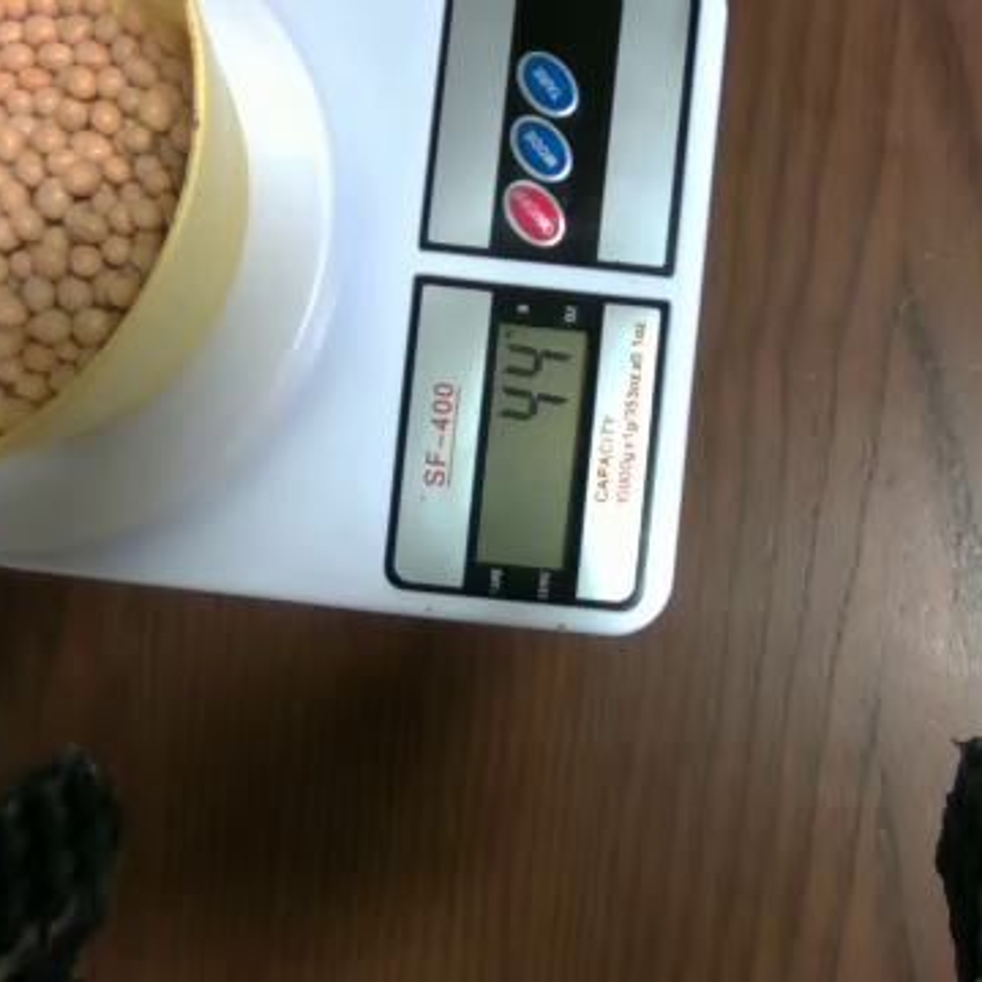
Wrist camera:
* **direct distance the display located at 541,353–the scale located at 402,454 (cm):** 3.8
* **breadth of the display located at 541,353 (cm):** 1.9
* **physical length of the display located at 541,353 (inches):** 2.1
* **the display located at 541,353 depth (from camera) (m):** 0.197
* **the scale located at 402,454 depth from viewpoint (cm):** 19.5
